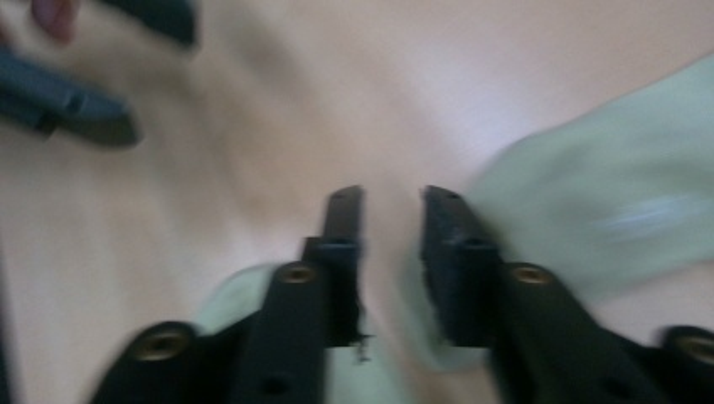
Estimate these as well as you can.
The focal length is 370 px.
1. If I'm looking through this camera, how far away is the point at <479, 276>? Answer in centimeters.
7.5
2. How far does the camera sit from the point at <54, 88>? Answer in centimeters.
9.3
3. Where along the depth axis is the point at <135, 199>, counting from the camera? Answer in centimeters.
17.2
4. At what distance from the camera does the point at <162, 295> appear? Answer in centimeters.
15.3
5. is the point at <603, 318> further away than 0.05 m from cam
Yes.
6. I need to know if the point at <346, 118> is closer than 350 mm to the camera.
Yes.
